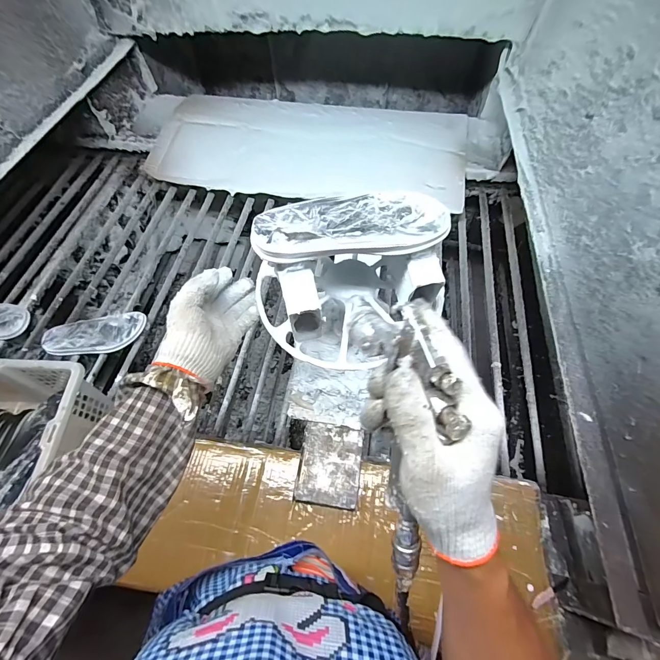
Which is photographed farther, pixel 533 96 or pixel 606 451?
pixel 533 96

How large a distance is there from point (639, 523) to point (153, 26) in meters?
1.65

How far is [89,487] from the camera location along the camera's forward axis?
1.034ft

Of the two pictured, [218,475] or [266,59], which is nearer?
[218,475]

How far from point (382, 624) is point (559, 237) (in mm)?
707

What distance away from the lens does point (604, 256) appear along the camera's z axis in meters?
0.54

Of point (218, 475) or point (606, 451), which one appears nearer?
point (606, 451)

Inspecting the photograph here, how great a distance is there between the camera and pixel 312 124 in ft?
3.64

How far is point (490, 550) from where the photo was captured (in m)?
0.23

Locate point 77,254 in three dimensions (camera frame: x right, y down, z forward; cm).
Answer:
(-76.0, -22.7, 101.1)

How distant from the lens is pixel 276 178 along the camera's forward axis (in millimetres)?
1049

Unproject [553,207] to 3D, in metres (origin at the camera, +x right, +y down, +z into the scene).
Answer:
(0.465, -0.254, 0.698)

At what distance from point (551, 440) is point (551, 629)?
1.324 ft

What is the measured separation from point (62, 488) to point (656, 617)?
2.137 feet

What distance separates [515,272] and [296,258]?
71.2 cm

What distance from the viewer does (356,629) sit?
0.30 m

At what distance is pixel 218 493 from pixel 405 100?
1.72 m

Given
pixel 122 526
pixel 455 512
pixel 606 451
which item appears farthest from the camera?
pixel 606 451

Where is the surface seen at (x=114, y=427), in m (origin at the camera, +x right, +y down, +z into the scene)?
(-0.221, 0.100, 0.345)

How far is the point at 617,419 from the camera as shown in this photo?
1.549ft

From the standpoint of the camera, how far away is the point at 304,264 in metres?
0.42

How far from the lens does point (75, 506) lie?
0.30 metres

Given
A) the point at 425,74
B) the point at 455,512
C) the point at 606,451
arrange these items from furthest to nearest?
the point at 425,74 → the point at 606,451 → the point at 455,512
